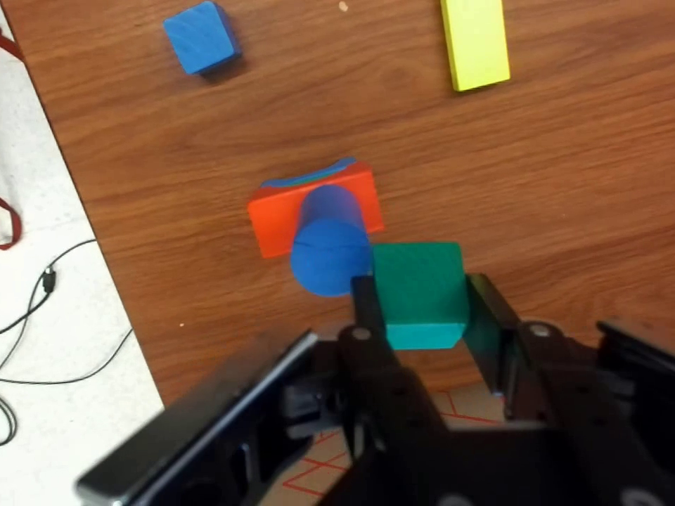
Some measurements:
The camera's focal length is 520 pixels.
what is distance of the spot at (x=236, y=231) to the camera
roughly 34.0 centimeters
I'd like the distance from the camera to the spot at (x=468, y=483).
roughly 7.3 centimeters
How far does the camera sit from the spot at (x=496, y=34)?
roughly 29.3 centimeters
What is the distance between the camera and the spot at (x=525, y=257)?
roughly 34.8 centimeters
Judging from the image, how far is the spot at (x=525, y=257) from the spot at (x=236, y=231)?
roughly 19.4 centimeters
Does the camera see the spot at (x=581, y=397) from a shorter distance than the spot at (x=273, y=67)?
yes
